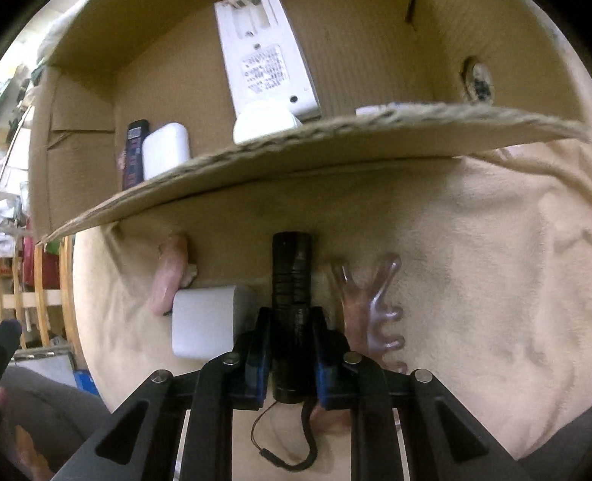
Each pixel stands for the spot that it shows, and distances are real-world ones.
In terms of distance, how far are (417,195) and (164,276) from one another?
5.76 inches

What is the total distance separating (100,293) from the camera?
6.89 inches

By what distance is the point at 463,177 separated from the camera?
9.3 centimetres

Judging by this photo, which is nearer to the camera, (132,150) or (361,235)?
(361,235)

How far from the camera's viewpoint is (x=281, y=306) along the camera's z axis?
104 millimetres

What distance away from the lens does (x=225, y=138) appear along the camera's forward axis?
133 millimetres

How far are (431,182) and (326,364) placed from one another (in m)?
0.10

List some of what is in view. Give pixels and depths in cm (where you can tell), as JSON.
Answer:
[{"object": "black flashlight", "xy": [291, 315], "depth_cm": 10.2}, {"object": "cardboard box", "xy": [331, 140]}, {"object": "beige cushion", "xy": [464, 276], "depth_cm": 9.0}, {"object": "matte white case", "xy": [202, 318], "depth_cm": 10.6}]

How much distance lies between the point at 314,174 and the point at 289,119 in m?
0.04

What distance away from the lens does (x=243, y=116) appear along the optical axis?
0.09m

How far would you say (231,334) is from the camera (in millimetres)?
100

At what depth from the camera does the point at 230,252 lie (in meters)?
0.13

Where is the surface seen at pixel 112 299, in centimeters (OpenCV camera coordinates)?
(-17.3, 5.3, 16.5)

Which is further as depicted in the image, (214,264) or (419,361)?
(214,264)

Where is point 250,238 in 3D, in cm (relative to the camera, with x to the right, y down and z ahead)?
(-2.5, -0.1, 12.7)

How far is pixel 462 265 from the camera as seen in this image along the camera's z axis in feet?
0.30

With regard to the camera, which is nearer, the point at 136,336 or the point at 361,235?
the point at 361,235

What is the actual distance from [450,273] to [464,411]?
66 mm
